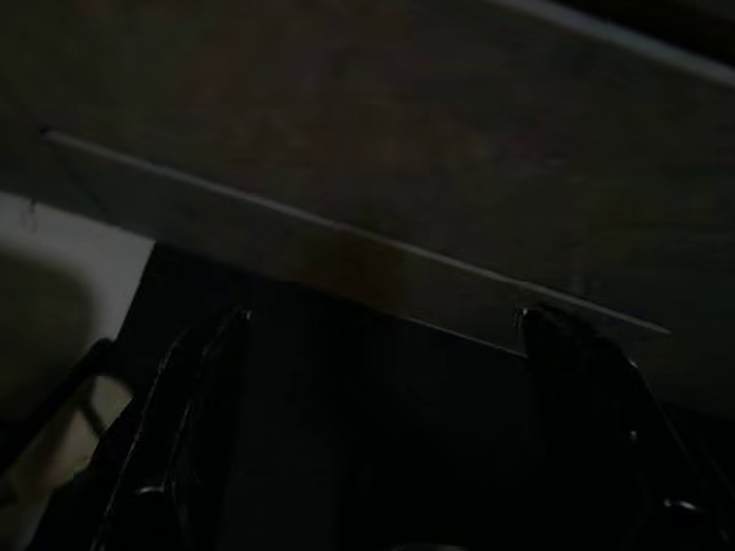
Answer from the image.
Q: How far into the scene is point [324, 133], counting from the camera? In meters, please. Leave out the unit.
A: 0.288
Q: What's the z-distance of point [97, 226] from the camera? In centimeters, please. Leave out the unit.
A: 66.6
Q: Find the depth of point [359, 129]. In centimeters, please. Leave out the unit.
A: 27.5
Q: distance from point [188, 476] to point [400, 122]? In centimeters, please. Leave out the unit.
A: 21.5
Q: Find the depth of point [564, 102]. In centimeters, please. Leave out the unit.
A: 21.6
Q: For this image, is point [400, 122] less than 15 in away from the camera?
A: Yes
